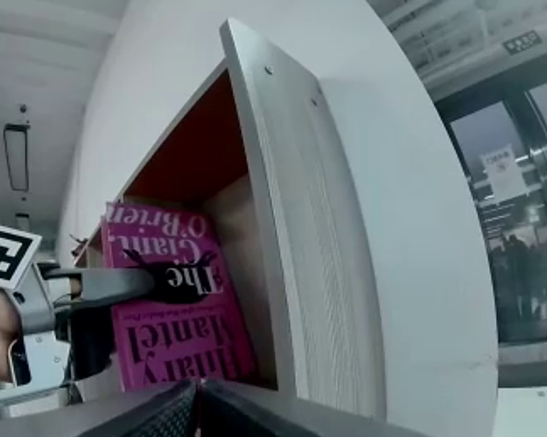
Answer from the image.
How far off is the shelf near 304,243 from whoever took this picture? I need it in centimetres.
Roughly 14.8 centimetres.
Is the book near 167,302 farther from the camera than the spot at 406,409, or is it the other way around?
The book near 167,302.
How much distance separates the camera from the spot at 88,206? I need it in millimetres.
Roughly 1198 millimetres.
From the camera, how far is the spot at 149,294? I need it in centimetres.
Roughly 23.8 centimetres.
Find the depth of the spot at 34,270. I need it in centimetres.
Roughly 14.7 centimetres.
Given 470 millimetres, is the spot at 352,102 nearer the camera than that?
Yep.
